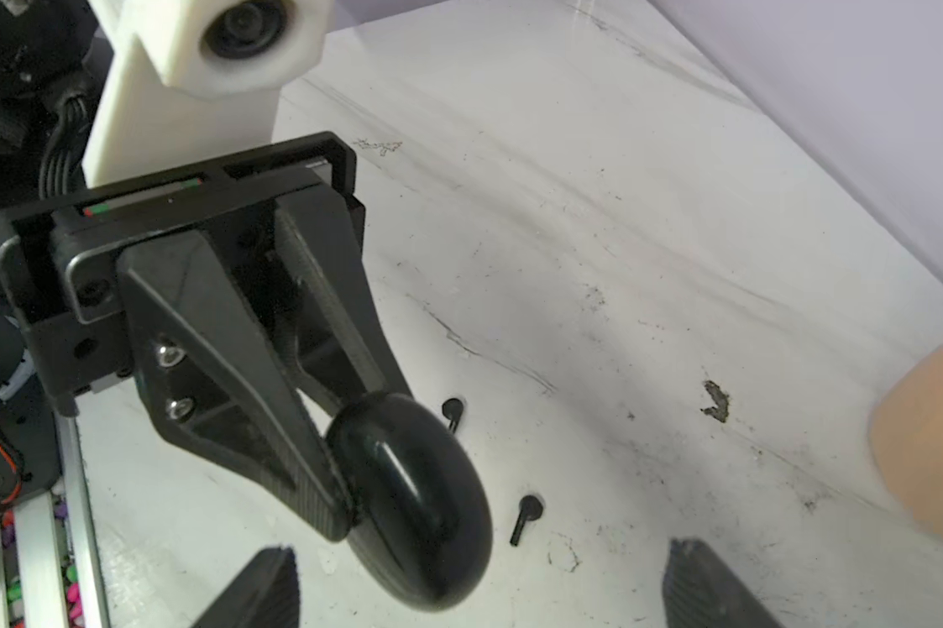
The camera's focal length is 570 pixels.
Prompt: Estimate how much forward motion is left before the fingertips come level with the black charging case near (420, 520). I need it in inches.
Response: 0.8 inches.

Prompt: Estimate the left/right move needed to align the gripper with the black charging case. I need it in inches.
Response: Left: 0.4 inches.

